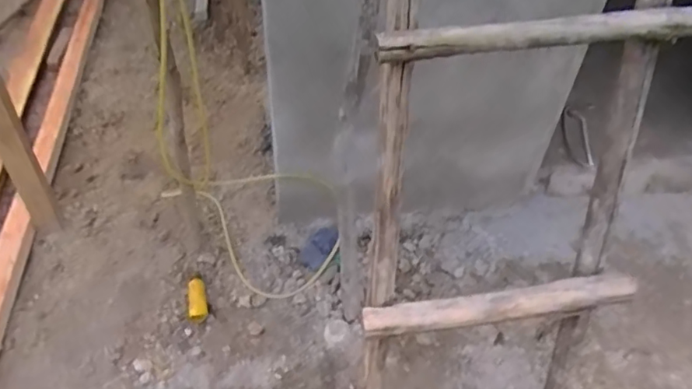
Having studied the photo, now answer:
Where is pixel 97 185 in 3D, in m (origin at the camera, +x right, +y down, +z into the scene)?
(-0.903, -0.033, 2.012)

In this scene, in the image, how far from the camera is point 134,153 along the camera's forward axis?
2072 millimetres

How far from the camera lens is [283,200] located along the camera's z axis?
1842 mm

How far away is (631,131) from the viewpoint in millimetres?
880

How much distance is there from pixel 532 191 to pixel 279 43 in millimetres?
1026

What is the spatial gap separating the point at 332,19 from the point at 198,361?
1015 mm

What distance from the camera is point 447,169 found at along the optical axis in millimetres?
1868

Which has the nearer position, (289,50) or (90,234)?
(289,50)

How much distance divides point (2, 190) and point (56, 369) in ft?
2.19

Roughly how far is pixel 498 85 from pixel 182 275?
113.2 cm

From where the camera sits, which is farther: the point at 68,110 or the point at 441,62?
the point at 68,110

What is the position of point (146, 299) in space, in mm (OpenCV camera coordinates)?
(-614, 322, 1703)

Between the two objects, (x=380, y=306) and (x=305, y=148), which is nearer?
(x=380, y=306)

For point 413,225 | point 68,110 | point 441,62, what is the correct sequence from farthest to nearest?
1. point 68,110
2. point 413,225
3. point 441,62

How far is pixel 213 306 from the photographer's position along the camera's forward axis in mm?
1709

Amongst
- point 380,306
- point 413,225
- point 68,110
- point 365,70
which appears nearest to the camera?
point 380,306

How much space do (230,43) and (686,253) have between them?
6.839 ft

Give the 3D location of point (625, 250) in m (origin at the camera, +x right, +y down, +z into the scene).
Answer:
(0.951, 0.189, 1.882)

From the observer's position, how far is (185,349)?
1580 millimetres

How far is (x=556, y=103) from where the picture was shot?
5.559ft

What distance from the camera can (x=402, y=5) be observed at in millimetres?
753

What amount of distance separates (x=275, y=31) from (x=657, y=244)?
56.59 inches

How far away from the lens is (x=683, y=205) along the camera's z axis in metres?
2.02
